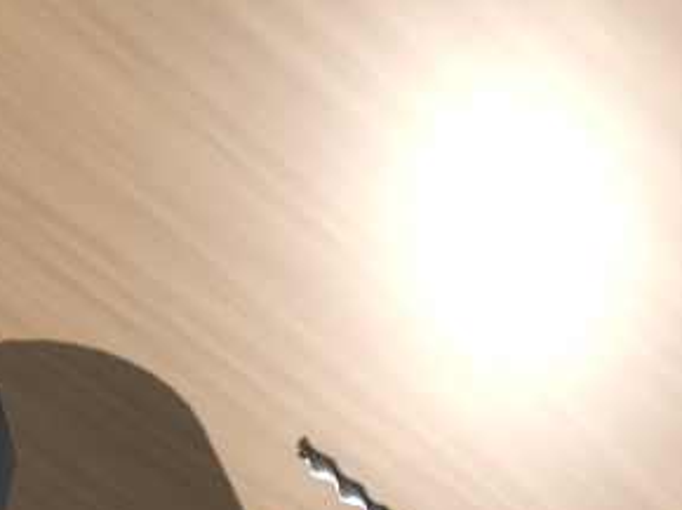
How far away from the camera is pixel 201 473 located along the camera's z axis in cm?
31.3

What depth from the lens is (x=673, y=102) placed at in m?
0.243

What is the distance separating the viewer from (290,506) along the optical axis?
321mm

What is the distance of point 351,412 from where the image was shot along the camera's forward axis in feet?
0.980

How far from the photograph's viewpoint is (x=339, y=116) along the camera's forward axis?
246 mm

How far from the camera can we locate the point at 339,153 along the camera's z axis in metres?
0.252

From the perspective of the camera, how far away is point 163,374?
0.956 ft

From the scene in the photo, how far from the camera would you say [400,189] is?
257mm

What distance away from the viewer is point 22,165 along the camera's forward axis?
0.834 feet
